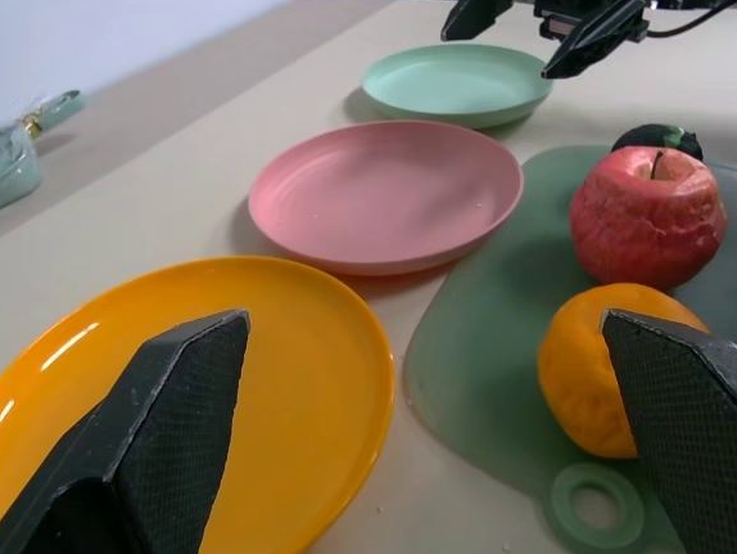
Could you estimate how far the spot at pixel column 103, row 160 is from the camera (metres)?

About 0.477 m from the camera.

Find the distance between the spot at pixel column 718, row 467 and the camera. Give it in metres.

Approximately 0.066 m.

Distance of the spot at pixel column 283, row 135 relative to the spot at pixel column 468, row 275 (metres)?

Somewhere around 0.261 m.

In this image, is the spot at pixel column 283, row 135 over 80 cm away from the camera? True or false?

false

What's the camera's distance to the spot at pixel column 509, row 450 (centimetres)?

Around 21.6 cm.

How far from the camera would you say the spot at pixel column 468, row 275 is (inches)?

12.0 in, roughly.

